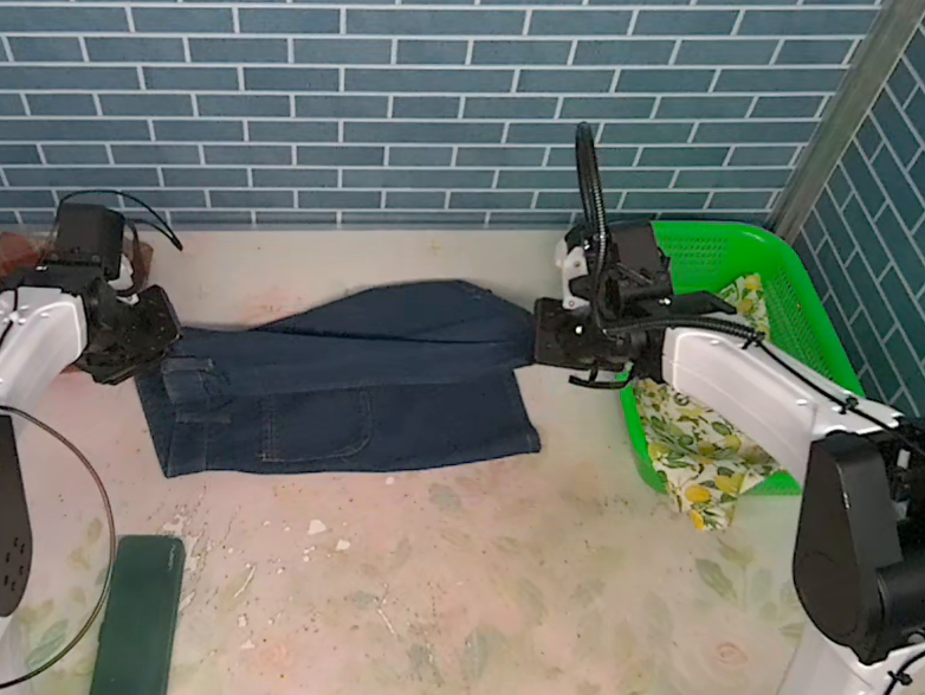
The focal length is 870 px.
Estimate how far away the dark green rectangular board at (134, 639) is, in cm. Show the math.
Real size ≈ 8.7 cm
Edges: (91, 632), (178, 646)
Size in the image = √((178 - 91)² + (646 - 632)²) = 88 px
Depth = focal length × real size / size in the image = 870 × 8.7 / 88 = 86.0 cm
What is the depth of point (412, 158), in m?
1.19
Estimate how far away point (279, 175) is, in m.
1.21
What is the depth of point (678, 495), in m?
0.85
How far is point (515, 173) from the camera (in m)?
1.20
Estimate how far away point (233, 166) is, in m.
1.19
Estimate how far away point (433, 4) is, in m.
1.01
